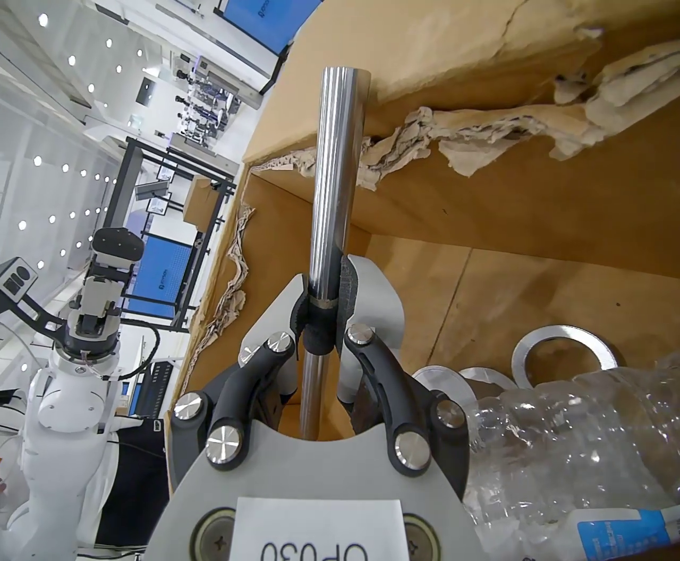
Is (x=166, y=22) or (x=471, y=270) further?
(x=166, y=22)

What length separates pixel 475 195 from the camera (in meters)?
0.11

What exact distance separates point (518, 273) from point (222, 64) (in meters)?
4.73

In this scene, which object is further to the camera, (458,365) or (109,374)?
(109,374)

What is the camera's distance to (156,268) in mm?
3020

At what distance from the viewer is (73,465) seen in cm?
32.6

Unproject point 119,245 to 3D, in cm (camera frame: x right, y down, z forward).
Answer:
(-26.5, -3.3, 31.8)

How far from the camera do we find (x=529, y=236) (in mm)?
132

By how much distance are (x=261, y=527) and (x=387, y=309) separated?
7.0 centimetres

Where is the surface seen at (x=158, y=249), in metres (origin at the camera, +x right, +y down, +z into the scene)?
(-2.033, -0.265, 3.041)

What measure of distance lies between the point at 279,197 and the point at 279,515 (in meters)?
0.21

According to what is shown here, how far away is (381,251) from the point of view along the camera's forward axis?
0.27m

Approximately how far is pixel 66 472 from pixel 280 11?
4.41 metres

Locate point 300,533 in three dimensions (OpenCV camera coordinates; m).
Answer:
(-0.005, 0.054, 0.049)

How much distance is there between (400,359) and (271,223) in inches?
6.59

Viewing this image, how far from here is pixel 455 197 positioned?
0.403 feet

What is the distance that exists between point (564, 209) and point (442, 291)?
0.12 metres

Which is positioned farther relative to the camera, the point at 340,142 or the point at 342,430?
the point at 342,430

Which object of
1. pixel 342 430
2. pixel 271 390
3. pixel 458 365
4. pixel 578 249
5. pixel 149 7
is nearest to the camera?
pixel 271 390

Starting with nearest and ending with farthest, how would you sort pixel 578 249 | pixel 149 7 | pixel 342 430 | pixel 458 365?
1. pixel 578 249
2. pixel 458 365
3. pixel 342 430
4. pixel 149 7

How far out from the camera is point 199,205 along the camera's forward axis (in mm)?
1146

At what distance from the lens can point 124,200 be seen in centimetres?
118.0

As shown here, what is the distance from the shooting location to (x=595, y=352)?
12.0 cm
